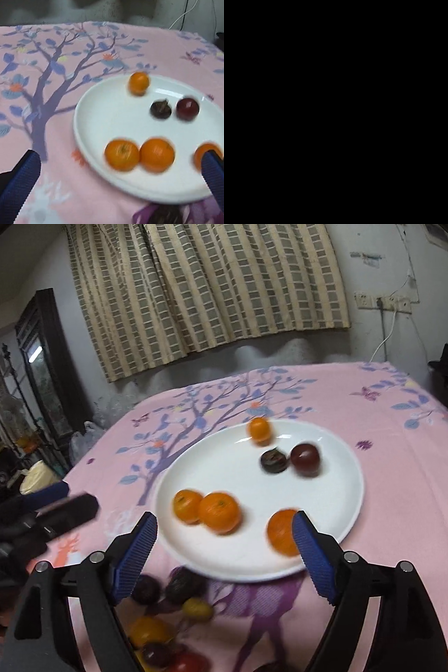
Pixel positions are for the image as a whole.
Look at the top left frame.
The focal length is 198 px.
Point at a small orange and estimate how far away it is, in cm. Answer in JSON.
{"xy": [139, 83], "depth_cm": 34.8}
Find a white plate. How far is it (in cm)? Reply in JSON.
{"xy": [110, 117], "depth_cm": 31.1}
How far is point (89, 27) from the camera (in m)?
0.596
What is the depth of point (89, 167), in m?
0.239
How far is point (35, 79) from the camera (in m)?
0.369
